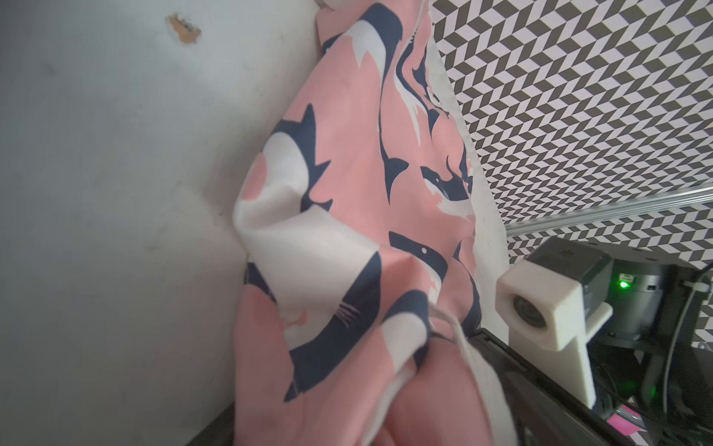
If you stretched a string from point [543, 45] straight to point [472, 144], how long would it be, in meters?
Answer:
0.187 m or so.
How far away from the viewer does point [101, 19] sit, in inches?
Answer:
Somewhere near 2.8 in.
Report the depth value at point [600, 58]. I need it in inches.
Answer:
Looks like 16.5 in.
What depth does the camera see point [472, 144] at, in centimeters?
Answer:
I'd say 55.4 cm.
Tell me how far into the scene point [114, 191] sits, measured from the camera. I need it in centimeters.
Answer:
Roughly 6.9 cm.
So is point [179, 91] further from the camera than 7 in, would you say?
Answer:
no
